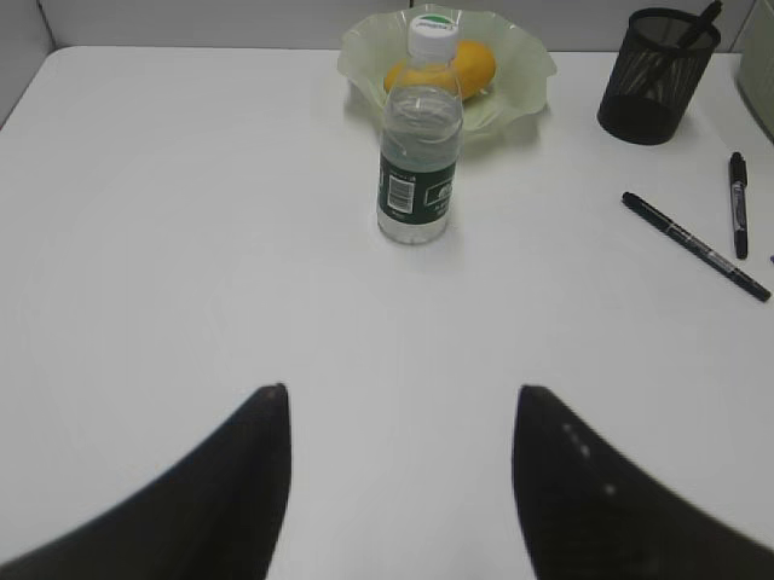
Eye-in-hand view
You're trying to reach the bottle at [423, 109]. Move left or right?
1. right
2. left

1. right

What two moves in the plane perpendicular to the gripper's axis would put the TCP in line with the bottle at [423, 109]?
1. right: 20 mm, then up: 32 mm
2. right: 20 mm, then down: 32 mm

1. right: 20 mm, then up: 32 mm

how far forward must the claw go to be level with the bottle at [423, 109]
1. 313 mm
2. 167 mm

1. 313 mm

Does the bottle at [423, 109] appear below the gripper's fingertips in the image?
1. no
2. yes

1. no

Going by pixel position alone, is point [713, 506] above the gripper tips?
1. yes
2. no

2. no

